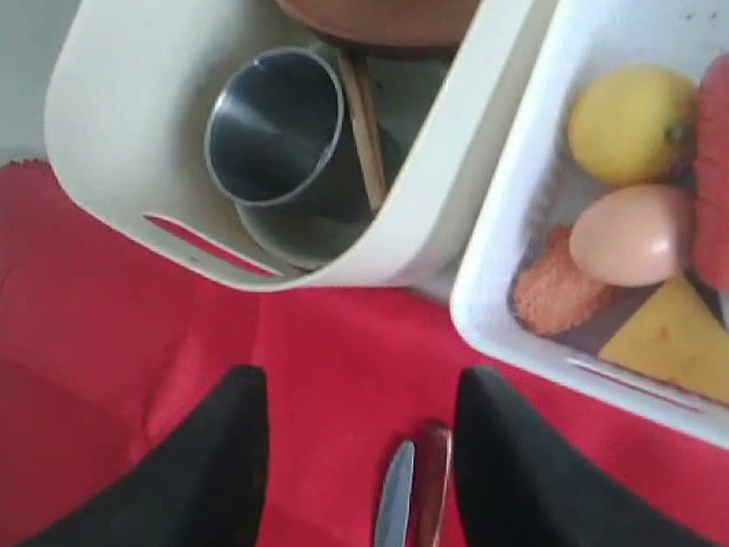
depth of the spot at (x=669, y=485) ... 12.2 inches
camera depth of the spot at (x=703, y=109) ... 10.2 inches
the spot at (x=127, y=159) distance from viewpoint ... 13.0 inches
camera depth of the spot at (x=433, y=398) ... 14.0 inches
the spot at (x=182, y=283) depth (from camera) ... 16.6 inches
